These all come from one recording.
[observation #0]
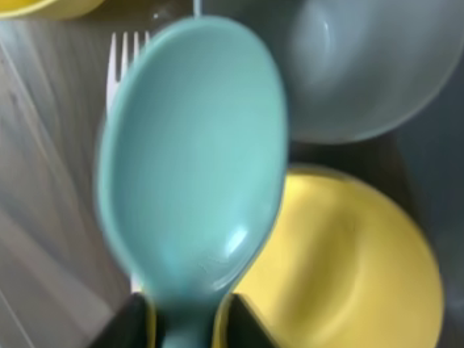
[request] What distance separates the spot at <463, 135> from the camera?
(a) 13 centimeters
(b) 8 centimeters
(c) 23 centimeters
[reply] (c)
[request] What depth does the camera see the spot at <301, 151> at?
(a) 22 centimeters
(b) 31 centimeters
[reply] (a)
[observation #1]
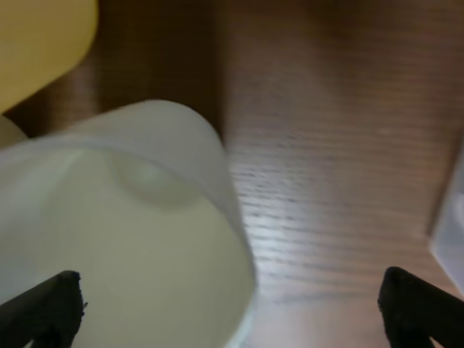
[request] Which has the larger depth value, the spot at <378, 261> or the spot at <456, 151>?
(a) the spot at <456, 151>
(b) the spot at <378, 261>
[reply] (b)
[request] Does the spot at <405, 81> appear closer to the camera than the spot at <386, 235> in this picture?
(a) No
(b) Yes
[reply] (b)
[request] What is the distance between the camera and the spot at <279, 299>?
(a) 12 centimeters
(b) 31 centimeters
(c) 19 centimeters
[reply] (c)
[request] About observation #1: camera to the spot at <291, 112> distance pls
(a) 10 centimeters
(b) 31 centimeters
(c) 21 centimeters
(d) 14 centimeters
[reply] (d)
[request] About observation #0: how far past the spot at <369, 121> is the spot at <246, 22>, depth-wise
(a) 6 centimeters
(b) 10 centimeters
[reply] (a)
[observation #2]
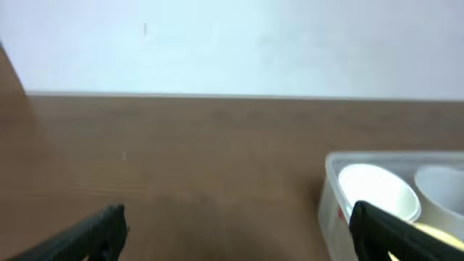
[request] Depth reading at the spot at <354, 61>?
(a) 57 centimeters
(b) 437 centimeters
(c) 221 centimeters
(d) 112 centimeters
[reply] (a)
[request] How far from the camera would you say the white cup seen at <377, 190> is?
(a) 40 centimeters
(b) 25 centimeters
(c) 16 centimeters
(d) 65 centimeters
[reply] (b)
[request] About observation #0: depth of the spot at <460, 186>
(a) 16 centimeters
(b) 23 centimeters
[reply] (b)
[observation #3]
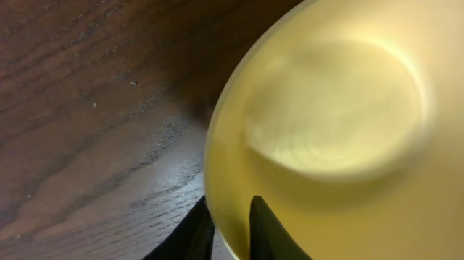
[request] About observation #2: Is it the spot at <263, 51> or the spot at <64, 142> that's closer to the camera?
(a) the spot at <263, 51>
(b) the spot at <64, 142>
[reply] (b)
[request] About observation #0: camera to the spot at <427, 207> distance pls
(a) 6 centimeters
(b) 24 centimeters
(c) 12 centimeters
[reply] (b)
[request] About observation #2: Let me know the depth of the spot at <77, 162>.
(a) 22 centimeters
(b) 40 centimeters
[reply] (b)
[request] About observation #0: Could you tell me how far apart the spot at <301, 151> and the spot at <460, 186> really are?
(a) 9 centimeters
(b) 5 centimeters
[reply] (a)
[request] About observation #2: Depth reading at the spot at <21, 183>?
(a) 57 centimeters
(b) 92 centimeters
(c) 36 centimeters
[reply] (c)
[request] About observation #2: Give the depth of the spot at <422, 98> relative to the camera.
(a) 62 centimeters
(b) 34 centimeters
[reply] (a)
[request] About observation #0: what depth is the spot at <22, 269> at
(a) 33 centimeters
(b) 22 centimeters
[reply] (b)
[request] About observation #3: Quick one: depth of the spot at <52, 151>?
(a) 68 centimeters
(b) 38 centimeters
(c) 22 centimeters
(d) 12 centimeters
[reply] (d)
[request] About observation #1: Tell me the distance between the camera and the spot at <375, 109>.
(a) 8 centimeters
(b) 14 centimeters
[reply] (b)
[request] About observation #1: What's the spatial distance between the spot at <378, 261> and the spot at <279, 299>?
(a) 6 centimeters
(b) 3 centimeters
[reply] (a)
